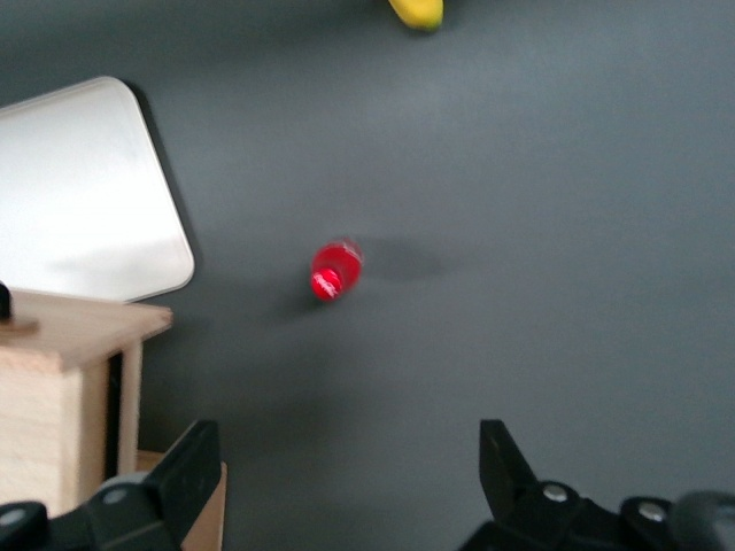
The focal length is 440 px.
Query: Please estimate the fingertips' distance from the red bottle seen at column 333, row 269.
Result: 26.2 centimetres
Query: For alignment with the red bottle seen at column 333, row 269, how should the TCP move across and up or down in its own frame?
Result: left: 2.8 centimetres, up: 2.7 centimetres
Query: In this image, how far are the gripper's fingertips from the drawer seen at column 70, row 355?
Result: 25.1 centimetres
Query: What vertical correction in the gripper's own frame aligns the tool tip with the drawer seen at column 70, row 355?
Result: down: 2.1 centimetres
